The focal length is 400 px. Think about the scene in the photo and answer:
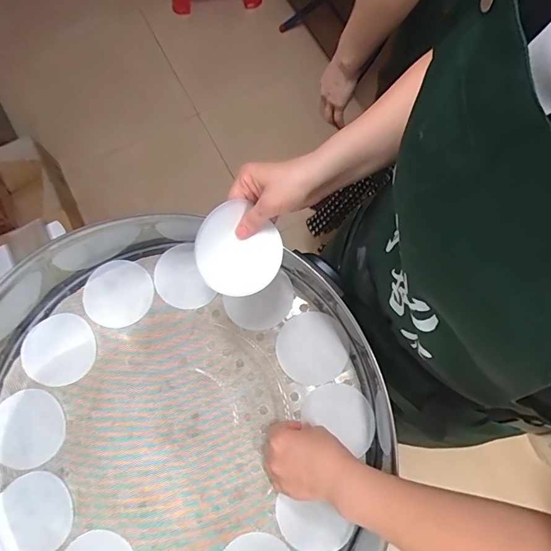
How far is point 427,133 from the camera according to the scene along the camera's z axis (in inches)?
10.40

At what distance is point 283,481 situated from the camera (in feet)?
1.436

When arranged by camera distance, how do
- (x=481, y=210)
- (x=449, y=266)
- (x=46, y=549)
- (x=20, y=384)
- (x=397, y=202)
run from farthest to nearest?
1. (x=20, y=384)
2. (x=46, y=549)
3. (x=397, y=202)
4. (x=449, y=266)
5. (x=481, y=210)

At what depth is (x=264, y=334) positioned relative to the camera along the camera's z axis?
0.549m

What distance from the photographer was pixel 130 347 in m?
0.546

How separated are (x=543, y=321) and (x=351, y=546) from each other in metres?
0.418

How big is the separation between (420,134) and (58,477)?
551 millimetres

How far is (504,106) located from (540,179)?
0.044 metres

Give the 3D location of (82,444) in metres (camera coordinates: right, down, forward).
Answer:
(-0.245, 0.214, 0.508)

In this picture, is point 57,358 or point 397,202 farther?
point 57,358

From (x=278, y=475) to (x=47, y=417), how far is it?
12.05 inches

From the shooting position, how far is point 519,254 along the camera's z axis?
0.678 ft

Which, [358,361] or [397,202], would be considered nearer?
[397,202]

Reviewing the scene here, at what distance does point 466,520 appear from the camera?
1.030 feet

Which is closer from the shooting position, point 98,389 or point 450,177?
point 450,177

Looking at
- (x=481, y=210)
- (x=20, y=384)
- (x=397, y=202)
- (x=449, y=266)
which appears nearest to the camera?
(x=481, y=210)

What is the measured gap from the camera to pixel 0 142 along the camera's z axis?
4.249 ft

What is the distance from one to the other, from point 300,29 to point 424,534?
190.2cm

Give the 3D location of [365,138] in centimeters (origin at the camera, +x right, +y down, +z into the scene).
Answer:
(9.3, -14.2, 41.6)

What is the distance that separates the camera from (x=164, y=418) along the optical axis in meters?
0.526

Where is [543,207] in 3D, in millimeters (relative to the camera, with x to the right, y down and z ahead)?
(128, -32, 192)

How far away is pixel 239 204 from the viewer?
0.431 meters

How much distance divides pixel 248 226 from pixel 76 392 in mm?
320
